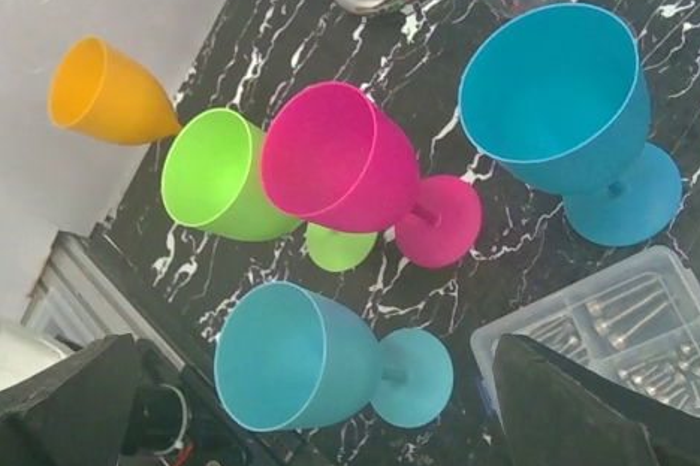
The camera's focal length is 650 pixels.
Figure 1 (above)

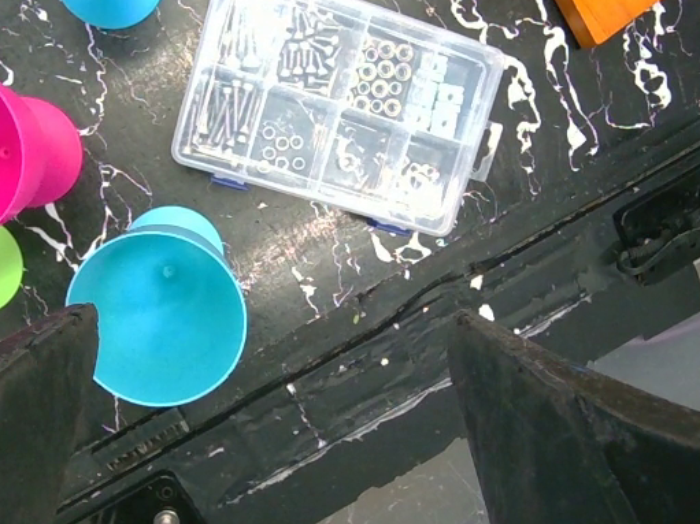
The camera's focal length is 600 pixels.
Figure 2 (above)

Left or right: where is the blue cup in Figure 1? right
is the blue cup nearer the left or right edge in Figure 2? left
